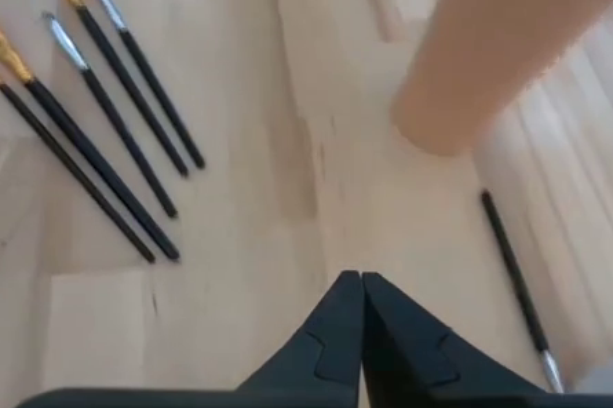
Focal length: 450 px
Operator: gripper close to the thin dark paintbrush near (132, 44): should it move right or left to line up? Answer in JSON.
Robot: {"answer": "left"}
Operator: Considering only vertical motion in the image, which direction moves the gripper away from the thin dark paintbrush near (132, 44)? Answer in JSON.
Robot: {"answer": "down"}
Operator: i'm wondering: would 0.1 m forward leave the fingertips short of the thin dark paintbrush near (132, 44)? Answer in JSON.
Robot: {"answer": true}
